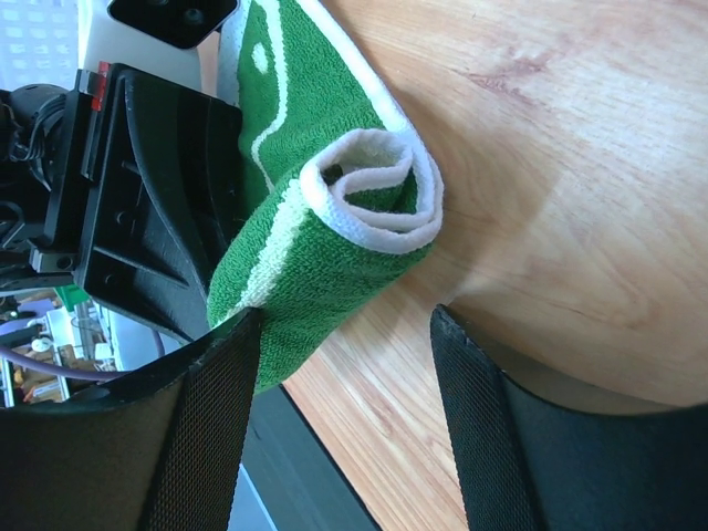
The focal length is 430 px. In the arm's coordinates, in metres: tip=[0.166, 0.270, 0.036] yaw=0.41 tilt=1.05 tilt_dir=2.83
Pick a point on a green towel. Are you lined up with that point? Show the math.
Green towel: pixel (340, 193)
Spot straight below the gripper: (346, 322)
Offset right in the picture ≈ 0.021 m
Offset up in the picture ≈ 0.048 m
Picture right, in the arm's axes = (cos(yaw), sin(yaw)) = (cos(0.41), sin(0.41)) = (0.917, 0.399)
Picture up, in the arm's axes = (-sin(yaw), cos(yaw)) = (-0.399, 0.917)
Move = offset right × picture right + offset up × picture up = 0.021 × (0.917, 0.399) + 0.048 × (-0.399, 0.917) = (0.000, 0.052) m
Target = tip + move = (0.166, 0.270) + (0.000, 0.052) = (0.166, 0.322) m
Distance to move = √(0.000² + 0.052²) = 0.052 m
Lined up (within 0.02 m)? 0.052 ≥ 0.02, so no
